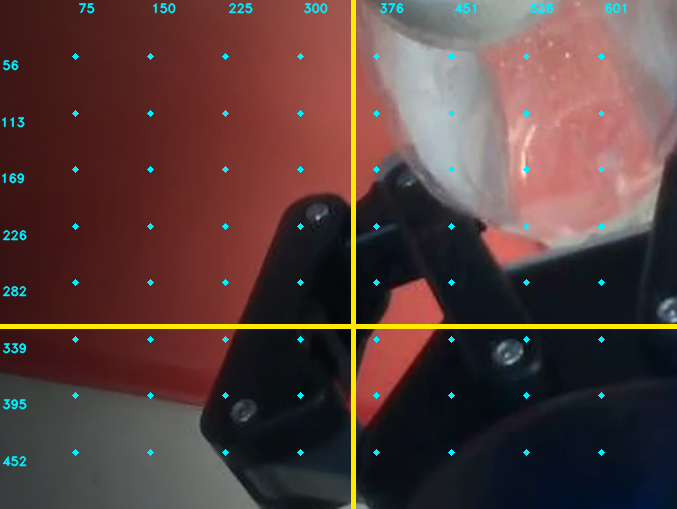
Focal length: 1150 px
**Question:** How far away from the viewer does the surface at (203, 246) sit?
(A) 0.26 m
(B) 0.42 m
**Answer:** (B)

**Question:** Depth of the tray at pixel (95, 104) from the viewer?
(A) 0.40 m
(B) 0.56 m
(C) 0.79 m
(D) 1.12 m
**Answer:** (A)

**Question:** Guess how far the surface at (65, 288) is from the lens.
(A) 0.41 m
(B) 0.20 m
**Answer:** (A)

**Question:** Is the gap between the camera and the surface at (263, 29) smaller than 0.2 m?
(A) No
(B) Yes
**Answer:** (A)

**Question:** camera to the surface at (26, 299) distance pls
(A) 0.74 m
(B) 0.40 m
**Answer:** (B)

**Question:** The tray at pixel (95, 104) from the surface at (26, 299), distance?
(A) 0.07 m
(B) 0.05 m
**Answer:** (A)

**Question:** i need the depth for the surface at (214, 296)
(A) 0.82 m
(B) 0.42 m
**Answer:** (B)

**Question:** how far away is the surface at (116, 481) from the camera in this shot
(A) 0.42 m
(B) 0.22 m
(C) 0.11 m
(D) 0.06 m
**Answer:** (A)

